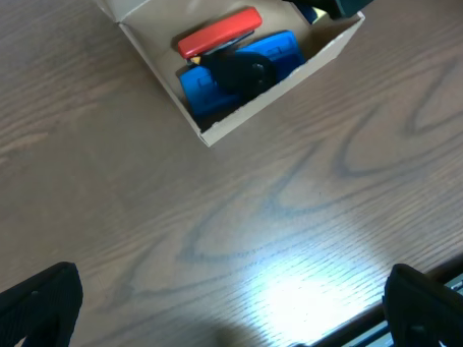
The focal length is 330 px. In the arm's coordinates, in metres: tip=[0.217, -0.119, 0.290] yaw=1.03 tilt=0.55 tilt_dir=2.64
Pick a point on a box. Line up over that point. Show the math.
Box: pixel (160, 9)
Going straight down, the gripper lands at: (233, 216)
Error right in the image ≈ -0.077 m
Error up in the image ≈ 0.217 m
Image right, in the arm's axes = (cos(yaw), sin(yaw)) = (cos(1.03), sin(1.03)) = (0.515, 0.857)
Image up, in the arm's axes = (-sin(yaw), cos(yaw)) = (-0.857, 0.515)
Move = error right × image right + error up × image up = -0.077 × (0.515, 0.857) + 0.217 × (-0.857, 0.515) = (-0.226, 0.046) m
Goal = tip + move = (0.217, -0.119) + (-0.226, 0.046) = (-0.009, -0.073) m
Length of the move = √((-0.226)² + 0.046²) = 0.231 m
Lined up already (within 0.02 m)? 0.231 ≥ 0.02, so no
